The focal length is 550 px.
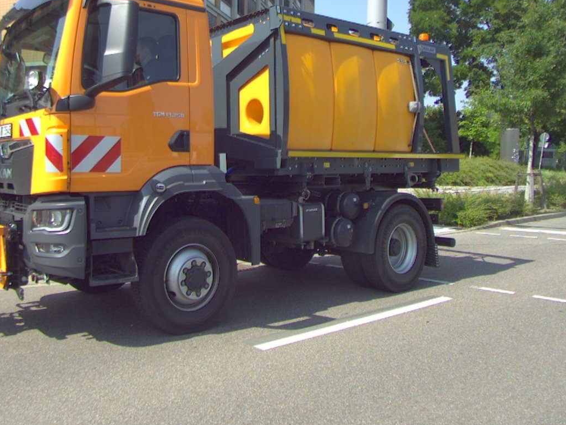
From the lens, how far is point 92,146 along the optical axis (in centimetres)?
414

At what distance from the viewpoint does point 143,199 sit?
4.56 metres

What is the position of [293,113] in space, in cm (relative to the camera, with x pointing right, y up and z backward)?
(10, 97, -559)

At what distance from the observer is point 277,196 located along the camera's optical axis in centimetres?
580

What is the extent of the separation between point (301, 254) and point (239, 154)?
2.67 meters

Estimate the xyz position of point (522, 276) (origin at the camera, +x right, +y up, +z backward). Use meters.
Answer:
(3.16, -0.80, -8.06)

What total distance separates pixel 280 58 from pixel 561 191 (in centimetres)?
1626

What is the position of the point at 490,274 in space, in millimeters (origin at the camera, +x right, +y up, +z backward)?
(2771, -796, -8085)

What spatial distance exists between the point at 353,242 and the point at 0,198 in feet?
13.1

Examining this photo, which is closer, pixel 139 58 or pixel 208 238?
pixel 139 58

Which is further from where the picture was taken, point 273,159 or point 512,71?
point 512,71

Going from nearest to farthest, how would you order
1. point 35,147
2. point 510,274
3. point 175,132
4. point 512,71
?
point 35,147 → point 175,132 → point 510,274 → point 512,71

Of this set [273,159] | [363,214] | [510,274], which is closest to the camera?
[273,159]

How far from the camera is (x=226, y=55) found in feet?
20.4

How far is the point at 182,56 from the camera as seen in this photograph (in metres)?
4.66

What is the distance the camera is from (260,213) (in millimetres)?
5291

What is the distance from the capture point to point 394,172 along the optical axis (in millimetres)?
7355

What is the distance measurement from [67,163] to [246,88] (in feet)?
8.53

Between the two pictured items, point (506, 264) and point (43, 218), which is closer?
point (43, 218)

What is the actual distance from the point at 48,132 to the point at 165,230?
1.29 meters

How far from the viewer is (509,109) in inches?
711

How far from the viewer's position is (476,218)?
46.4ft

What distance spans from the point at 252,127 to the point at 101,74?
77.7 inches
